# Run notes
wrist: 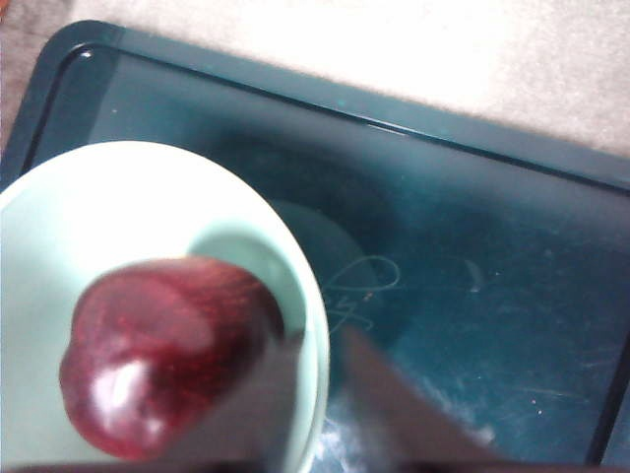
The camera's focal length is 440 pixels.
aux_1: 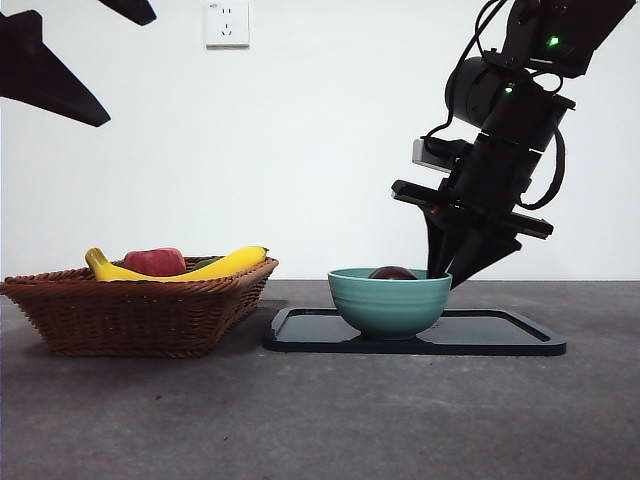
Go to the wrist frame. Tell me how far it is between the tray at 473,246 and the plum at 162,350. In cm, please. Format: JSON {"answer_cm": 10.5}
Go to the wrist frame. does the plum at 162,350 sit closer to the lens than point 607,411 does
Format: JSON {"answer": true}
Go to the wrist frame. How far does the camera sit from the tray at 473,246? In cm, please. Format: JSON {"answer_cm": 15.5}
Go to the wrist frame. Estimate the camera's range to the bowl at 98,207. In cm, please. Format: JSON {"answer_cm": 14.6}
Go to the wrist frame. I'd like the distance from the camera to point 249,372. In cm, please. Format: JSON {"answer_cm": 12.9}
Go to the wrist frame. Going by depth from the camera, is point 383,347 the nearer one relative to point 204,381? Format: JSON {"answer": false}
